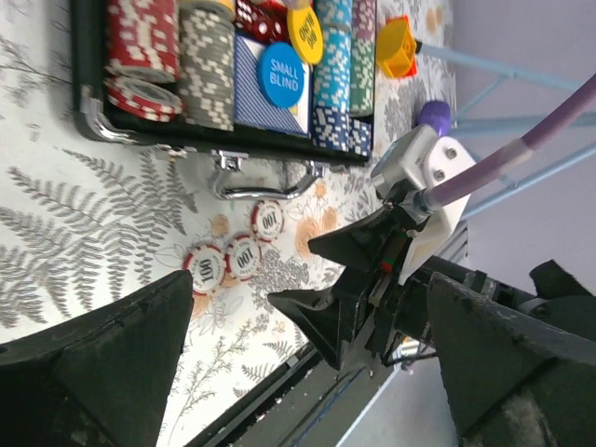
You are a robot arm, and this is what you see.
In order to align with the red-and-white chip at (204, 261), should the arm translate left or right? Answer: left
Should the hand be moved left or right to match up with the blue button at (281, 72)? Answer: left
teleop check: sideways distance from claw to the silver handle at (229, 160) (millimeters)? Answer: left 56 mm
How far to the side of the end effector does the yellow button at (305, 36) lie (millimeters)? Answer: left 3 mm
